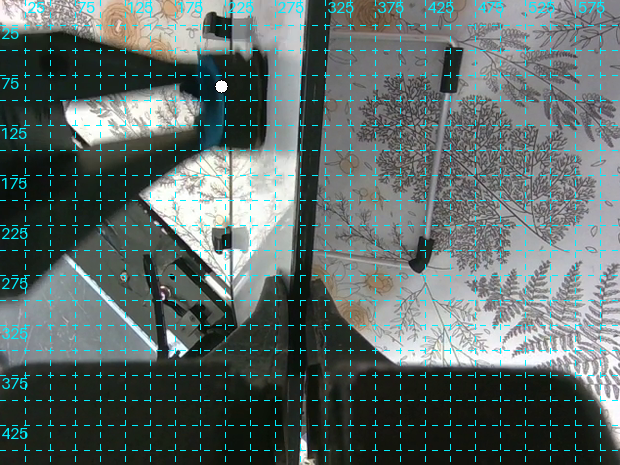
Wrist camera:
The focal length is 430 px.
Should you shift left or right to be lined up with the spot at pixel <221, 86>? left
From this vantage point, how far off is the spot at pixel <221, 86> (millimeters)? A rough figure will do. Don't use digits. one hundred fifty millimetres
